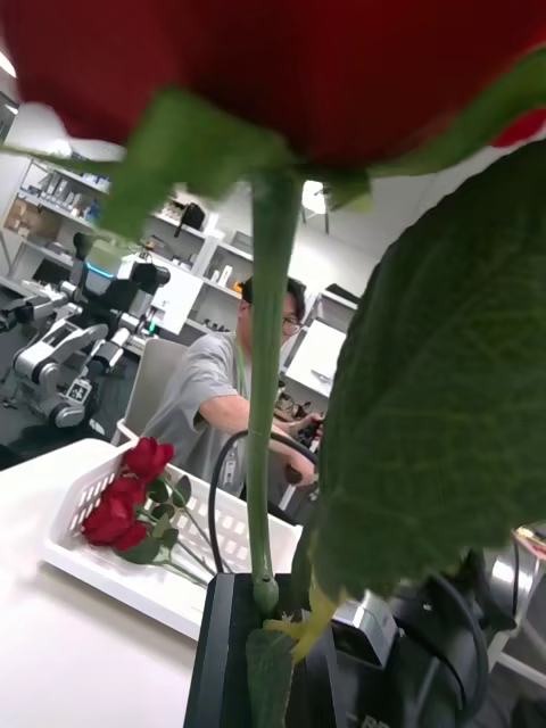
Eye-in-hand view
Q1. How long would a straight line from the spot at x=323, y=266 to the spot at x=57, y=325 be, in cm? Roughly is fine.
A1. 324 centimeters.

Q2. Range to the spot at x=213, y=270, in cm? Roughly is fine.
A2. 558 centimeters.

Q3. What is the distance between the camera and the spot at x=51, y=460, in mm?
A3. 870 millimeters.

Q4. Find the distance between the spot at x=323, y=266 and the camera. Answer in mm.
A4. 4852 millimeters.

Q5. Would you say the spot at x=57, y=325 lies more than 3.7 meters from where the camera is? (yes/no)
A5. No.

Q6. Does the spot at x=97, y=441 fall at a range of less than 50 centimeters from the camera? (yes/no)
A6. No.

